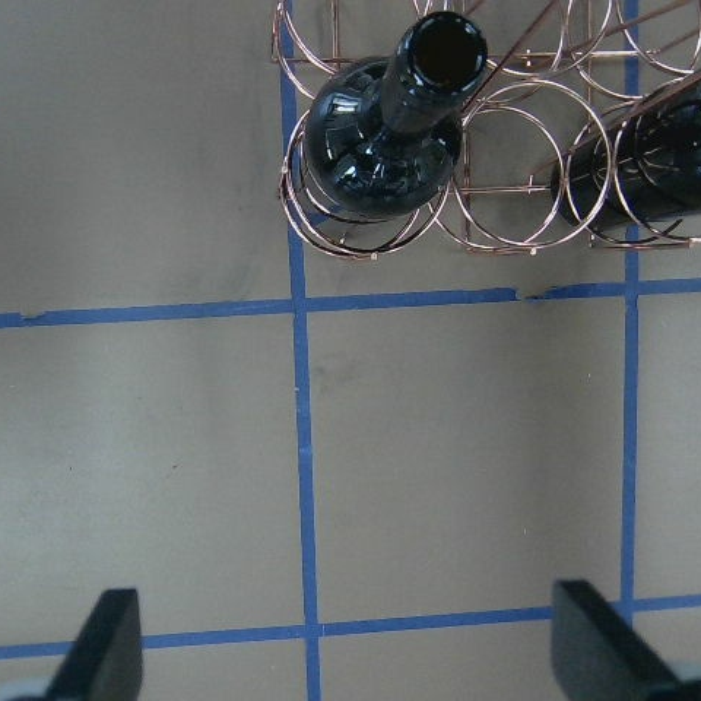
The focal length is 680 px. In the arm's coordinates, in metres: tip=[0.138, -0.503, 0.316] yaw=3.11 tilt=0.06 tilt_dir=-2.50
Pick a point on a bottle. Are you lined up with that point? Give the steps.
Bottle: at (383, 135)
Going straight down, the gripper lands at: (290, 406)
Error right in the image ~ 0.032 m
Error up in the image ~ 0.138 m
Image right, in the arm's axes = (cos(yaw), sin(yaw)) = (cos(3.11), sin(3.11)) = (-1.000, 0.032)
Image up, in the arm's axes = (-sin(yaw), cos(yaw)) = (-0.032, -1.000)
Move = error right * image right + error up * image up = 0.032 * (-1.000, 0.032) + 0.138 * (-0.032, -1.000) = (-0.036, -0.137) m
Target = tip + move = (0.138, -0.503) + (-0.036, -0.137) = (0.102, -0.640) m
Length of the move = sqrt((-0.036)**2 + (-0.137)**2) = 0.142 m
Lined up (within 0.02 m)? 0.142 >= 0.02, so no
